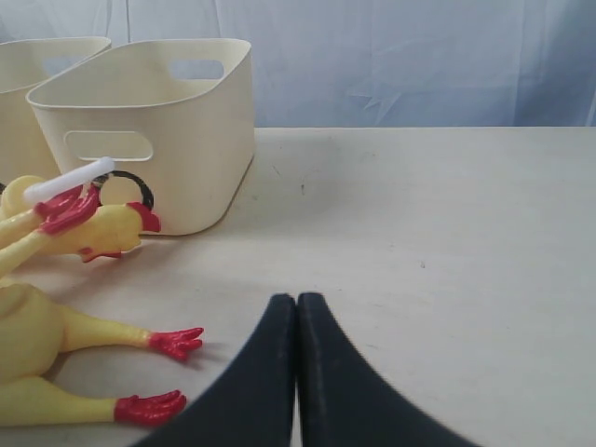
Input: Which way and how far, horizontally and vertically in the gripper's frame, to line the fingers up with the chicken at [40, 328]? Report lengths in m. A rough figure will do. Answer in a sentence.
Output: To line the gripper up with the chicken at [40, 328] in its own frame, it should move 0.17 m to the left and 0.11 m down.
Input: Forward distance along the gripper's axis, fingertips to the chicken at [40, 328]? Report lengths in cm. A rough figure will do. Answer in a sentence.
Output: The fingertips would come level with the chicken at [40, 328] after a forward move of 16 cm.
